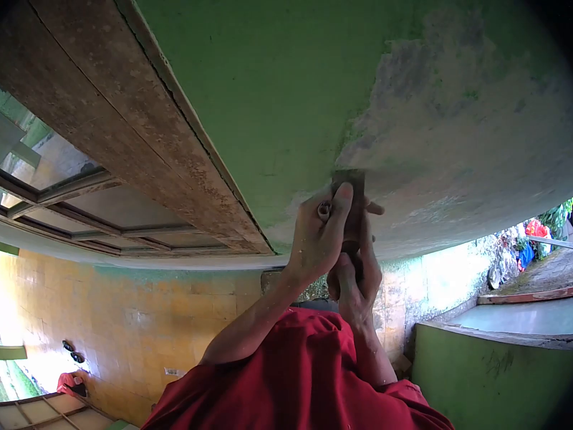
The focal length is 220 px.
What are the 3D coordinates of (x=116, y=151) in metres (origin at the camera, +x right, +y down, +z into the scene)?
(-0.158, -0.063, 0.155)

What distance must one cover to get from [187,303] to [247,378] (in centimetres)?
159.7

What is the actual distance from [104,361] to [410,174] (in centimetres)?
262.6

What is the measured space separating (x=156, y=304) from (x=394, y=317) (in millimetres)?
2000

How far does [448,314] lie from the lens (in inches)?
57.56

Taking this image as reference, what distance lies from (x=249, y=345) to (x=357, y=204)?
25.5cm

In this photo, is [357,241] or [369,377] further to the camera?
[369,377]

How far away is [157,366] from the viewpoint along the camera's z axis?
4.417ft

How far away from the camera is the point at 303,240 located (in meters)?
0.243

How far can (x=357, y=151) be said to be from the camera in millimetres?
194

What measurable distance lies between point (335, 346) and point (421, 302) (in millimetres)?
1708

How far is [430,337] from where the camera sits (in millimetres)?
1211

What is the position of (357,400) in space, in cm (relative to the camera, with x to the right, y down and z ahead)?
(9.6, 23.1, 19.3)

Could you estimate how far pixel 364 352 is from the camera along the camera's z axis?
0.297 meters

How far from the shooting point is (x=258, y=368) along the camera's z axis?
26.0 centimetres

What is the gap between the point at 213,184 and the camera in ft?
0.799

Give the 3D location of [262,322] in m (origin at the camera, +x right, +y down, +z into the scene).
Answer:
(-0.031, 0.147, 0.274)

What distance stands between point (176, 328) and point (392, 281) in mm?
1833

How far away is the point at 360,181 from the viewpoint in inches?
9.10
